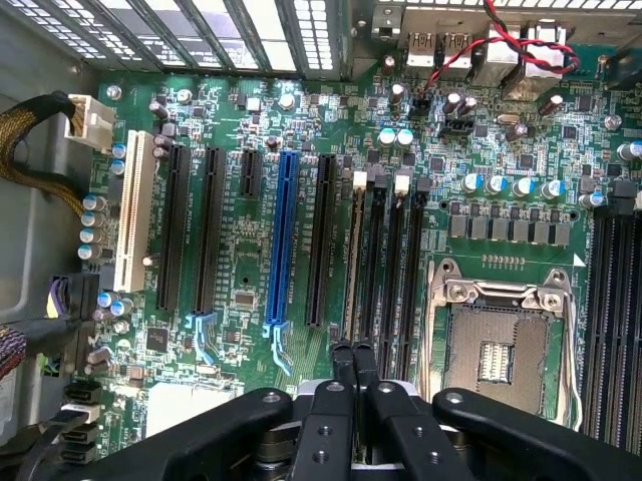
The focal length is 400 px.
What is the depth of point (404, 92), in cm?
21.0
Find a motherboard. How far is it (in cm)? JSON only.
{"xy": [317, 214], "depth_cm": 20.8}
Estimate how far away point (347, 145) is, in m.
0.213
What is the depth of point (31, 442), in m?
0.216
